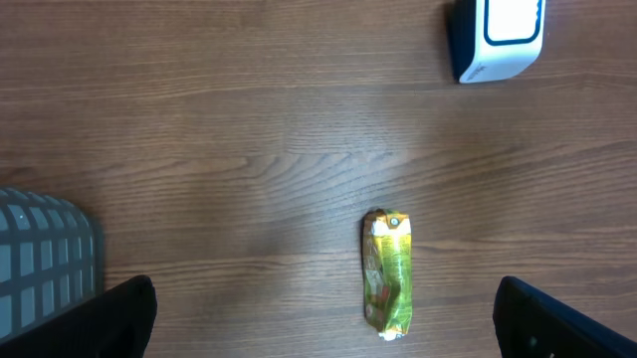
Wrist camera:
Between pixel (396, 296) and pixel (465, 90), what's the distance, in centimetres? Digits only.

28.9

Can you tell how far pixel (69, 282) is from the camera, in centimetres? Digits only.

30.3

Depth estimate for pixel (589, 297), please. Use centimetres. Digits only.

43.0

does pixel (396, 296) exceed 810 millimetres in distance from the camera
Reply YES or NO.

NO

